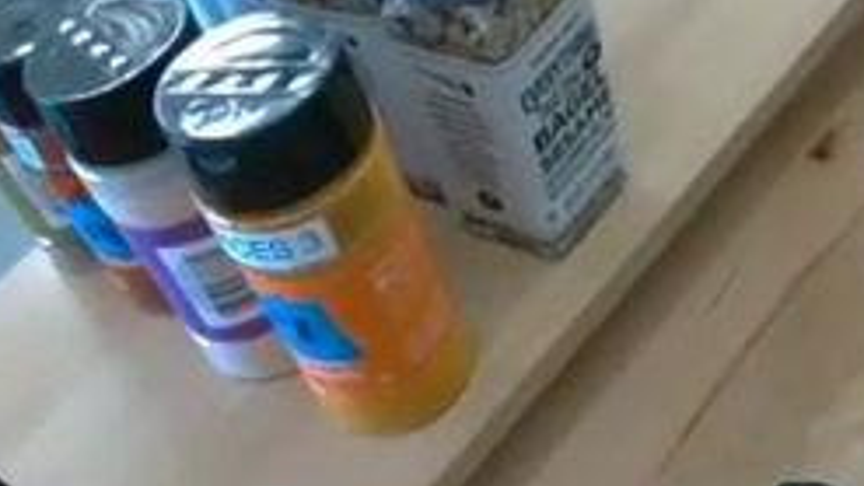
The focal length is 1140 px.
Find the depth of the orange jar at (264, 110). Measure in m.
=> It's 0.23 m away.
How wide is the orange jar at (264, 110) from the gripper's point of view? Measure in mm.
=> Around 42 mm across.
